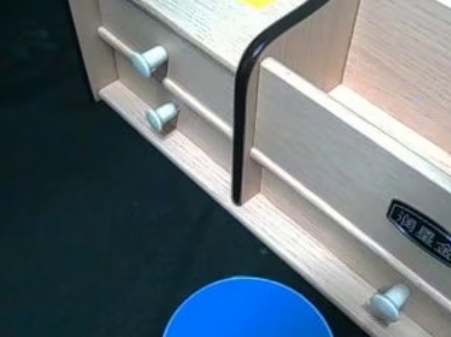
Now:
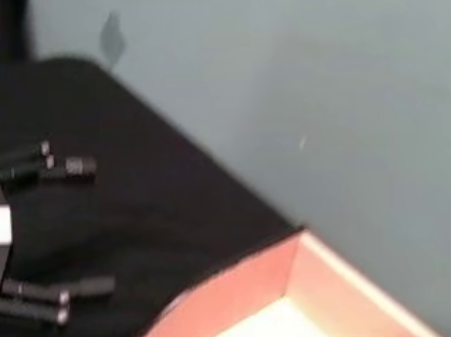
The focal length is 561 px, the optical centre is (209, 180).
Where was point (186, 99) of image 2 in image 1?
out of view
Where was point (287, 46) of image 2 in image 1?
out of view
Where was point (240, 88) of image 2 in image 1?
out of view
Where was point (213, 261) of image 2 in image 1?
out of view
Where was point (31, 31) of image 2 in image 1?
out of view
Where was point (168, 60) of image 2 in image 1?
out of view
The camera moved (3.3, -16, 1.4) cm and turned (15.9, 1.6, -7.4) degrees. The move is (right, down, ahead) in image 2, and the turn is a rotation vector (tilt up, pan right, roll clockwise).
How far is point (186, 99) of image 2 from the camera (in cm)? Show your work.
In image 1: out of view, so can't triangulate
Depth by eye ≈ 63.6 cm
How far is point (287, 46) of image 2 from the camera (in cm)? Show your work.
In image 1: out of view, so can't triangulate
Depth by eye ≈ 48.5 cm
